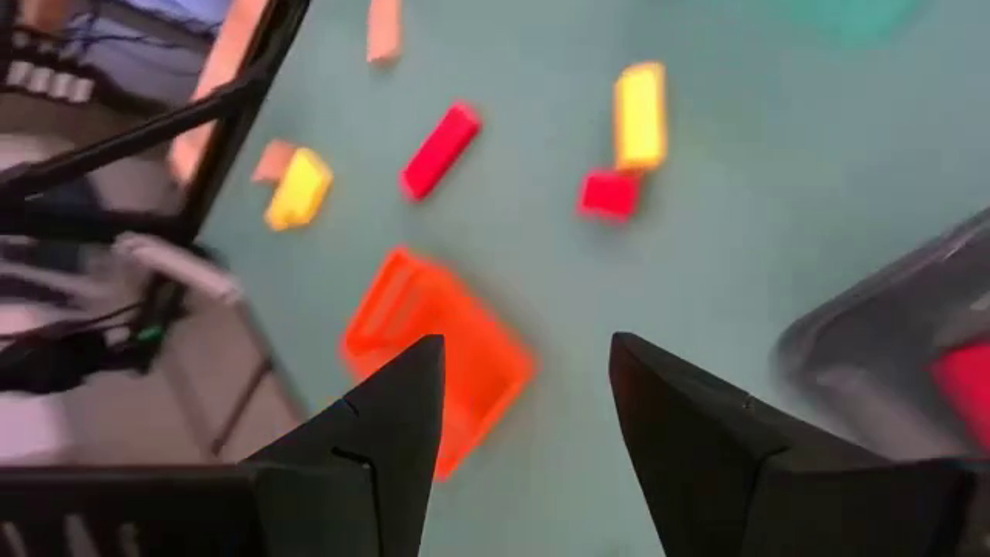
Starting at the red block near (458, 126) and applying the offset to the yellow block near (641, 99) twice, on which side of the yellow block near (641, 99) do you land, left or right? right
To decrease the gap between the yellow block near (641, 99) and the red block near (458, 126) by moving only the yellow block near (641, 99), do I sweep it right or left in the image? left
